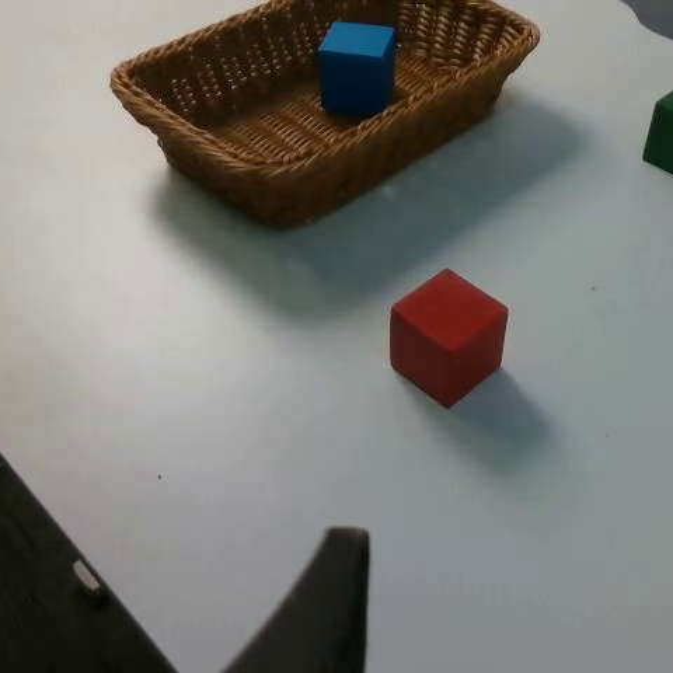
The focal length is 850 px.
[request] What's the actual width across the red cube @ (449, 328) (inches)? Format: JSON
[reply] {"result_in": 2.9}
